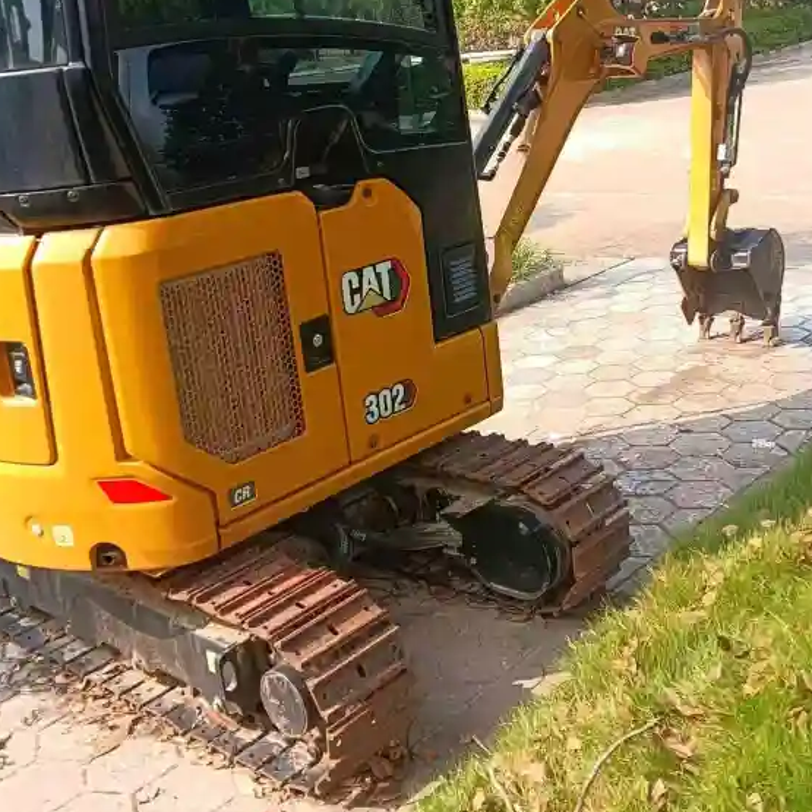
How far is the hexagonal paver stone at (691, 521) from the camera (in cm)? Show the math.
Edge pixels: (660, 524), (716, 507)
Actual span ≈ 26.2 cm
Span in the image = √((716 − 660)² + (524 − 507)²) = 59 px
Focal length ≈ 1230 px
Distance from the camera = focal length × actual span ÷ span in the image = 1230 × 26.2 ÷ 59 = 546.2 cm
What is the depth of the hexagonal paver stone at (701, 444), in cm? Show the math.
Edge pixels: (673, 444), (737, 444)
Actual span ≈ 33.2 cm
Span in the image = 737 − 673 = 64 px
Distance from the camera = focal length × actual span ÷ span in the image = 1230 × 33.2 ÷ 64 = 638.1 cm
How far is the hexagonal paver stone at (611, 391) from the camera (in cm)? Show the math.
Edge pixels: (584, 389), (639, 391)
Actual span ≈ 32.7 cm
Span in the image = √((639 − 584)² + (391 − 389)²) = 55 px
Distance from the camera = focal length × actual span ÷ span in the image = 1230 × 32.7 ÷ 55 = 731.3 cm
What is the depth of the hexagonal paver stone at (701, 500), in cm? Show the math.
Edge pixels: (670, 500), (733, 493)
Actual span ≈ 29.9 cm
Span in the image = √((733 − 670)² + (500 − 493)²) = 63 px
Distance from the camera = focal length × actual span ÷ span in the image = 1230 × 29.9 ÷ 63 = 583.8 cm
